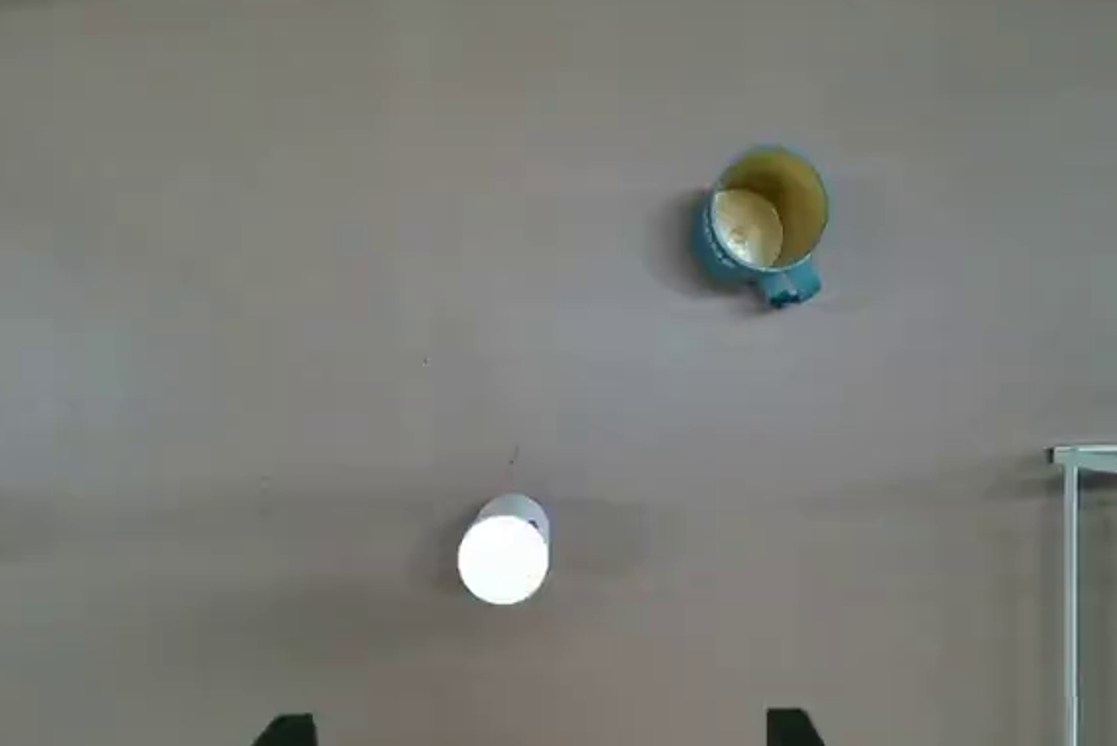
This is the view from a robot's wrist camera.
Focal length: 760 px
Question: If I tell someone standing where the camera is to look right of the blue mug to find the white lid, is that correct advice?
Answer: no

Question: After an up-down flip of the picture, where would the white lid sit relative to the blue mug: left or right?
Answer: left

Question: If the image is covered over from the top downward, is the white lid hidden before the blue mug?
Answer: no

Question: If you slide a card upward over the picture from the bottom, which of the white lid or the blue mug disappears sooner?
Answer: the white lid

